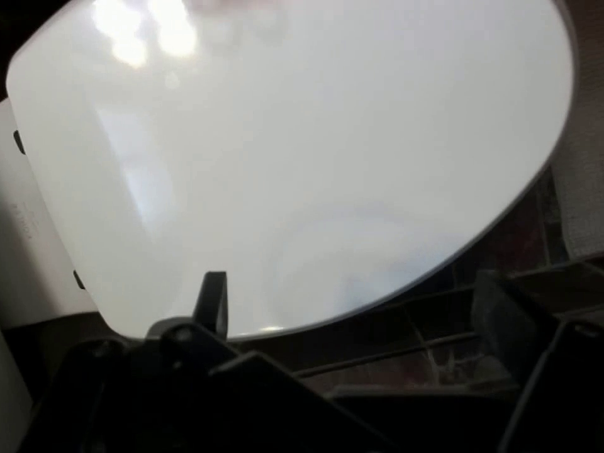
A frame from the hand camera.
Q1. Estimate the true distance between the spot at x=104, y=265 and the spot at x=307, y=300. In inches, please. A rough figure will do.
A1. ~8 in

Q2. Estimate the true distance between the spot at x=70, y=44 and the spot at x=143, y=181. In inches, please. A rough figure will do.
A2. ~5 in

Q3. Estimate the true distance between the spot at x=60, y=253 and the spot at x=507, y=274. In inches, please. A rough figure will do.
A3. ~28 in

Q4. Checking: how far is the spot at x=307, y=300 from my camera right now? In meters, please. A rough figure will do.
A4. ~0.44 m

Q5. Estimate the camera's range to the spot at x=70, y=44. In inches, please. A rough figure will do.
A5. ~14 in

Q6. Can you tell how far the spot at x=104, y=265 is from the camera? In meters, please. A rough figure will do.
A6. ~0.41 m

